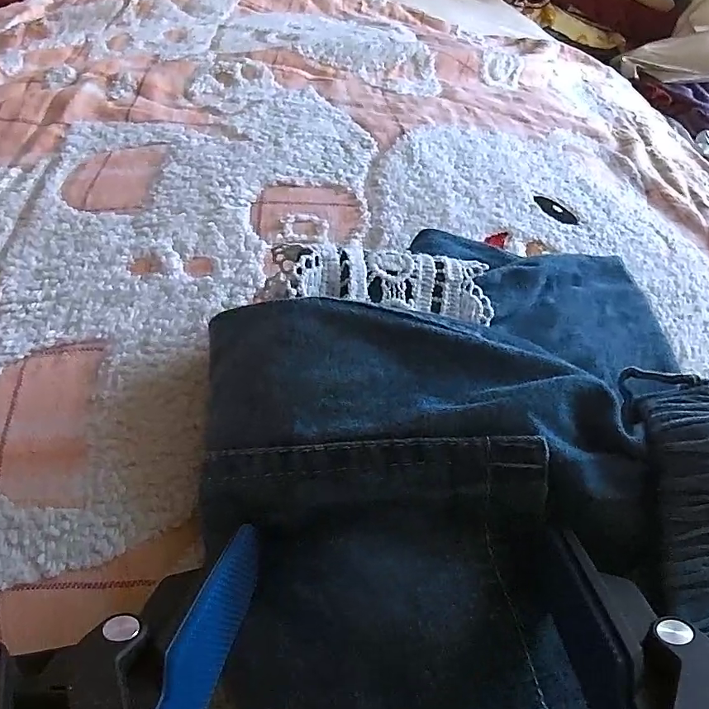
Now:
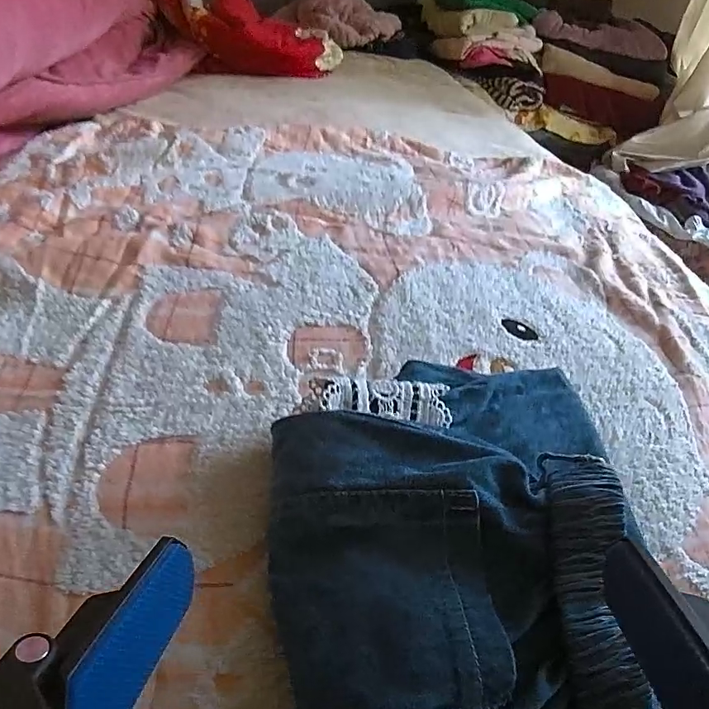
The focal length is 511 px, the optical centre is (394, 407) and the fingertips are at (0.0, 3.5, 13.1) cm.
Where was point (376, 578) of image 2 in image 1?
[383, 587]
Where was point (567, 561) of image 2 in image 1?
[679, 541]
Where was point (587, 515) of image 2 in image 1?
out of view
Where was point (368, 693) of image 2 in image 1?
out of view
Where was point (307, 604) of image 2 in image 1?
[273, 628]
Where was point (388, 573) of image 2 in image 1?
[402, 579]
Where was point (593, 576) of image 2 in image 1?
out of view
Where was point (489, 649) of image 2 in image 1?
[565, 695]
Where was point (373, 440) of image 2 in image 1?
[372, 348]
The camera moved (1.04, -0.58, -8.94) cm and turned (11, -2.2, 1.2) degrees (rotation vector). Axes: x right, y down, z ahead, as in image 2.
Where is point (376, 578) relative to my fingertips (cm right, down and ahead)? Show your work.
Same point in image 1: (383, 587)
Lens distortion: small
Without the rotation = (383, 587) rotated by (-11, 2.2, -1.2) degrees = (408, 707)
Disparity in y = 707 - 578 = 129 px
Pixels from centre = 707 - 407 = 300 px
Depth = (focal length × move down - pixels from centre × move ahead) / disparity = (511 × (-0.58) - 300 × (-8.94)) / 129 = (-296.38 - (-2682)) / 129 = 2385.62 / 129 = 18.5 cm
Right of the camera ≈ -0.7 cm
Down from the camera ≈ 6.4 cm
Offset = (right, down, depth) - fingertips = (-0.7, 6.4, 18.5) - (0.0, 3.5, 13.1) = (-0.7, 2.9, 5.4) cm
Is that point where the fingertips would close? no
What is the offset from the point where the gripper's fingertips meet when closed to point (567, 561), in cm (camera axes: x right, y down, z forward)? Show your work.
Same point in image 1: (679, 541)
Lens distortion: too large to triangulate
Estimated depth ≈ 18.8 cm
Right of the camera ≈ 6.9 cm
Down from the camera ≈ 6.1 cm
Offset = (right, down, depth) - fingertips = (6.9, 6.1, 18.8) - (0.0, 3.5, 13.1) = (6.9, 2.6, 5.7) cm
Is that point where the fingertips would close? no
